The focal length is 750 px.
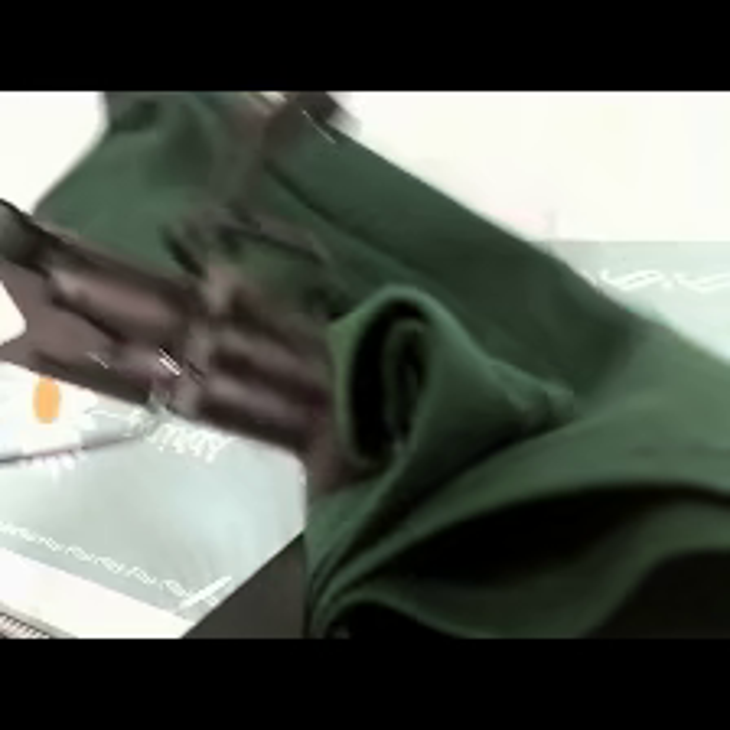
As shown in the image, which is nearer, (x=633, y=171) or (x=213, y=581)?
(x=633, y=171)

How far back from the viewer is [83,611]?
0.60 metres

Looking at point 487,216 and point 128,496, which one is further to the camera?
point 128,496

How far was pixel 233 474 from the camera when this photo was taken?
1.688 ft

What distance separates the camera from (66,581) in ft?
2.00

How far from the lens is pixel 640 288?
14.59 inches

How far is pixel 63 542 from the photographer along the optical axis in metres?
0.61

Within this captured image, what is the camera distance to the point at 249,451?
0.51 meters

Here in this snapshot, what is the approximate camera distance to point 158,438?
0.55 meters

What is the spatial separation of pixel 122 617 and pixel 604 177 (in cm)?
45.1

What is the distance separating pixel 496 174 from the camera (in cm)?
41.1

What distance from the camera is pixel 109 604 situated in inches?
22.97

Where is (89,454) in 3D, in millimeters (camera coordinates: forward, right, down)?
(594, -181, 39)

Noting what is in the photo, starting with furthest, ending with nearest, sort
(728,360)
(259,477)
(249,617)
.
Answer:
(259,477) → (728,360) → (249,617)

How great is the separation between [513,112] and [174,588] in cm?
38.7

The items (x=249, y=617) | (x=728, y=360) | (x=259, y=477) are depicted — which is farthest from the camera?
(x=259, y=477)

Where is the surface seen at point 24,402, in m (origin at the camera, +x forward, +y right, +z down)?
(0.637, -0.249, -0.003)

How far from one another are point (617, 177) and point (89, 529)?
452 mm

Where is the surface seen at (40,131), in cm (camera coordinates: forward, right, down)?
(61.9, -22.8, -22.6)

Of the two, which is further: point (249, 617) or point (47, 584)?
point (47, 584)

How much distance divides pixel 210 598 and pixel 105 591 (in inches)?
4.27

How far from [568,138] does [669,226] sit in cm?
7.1

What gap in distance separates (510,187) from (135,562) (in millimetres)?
376
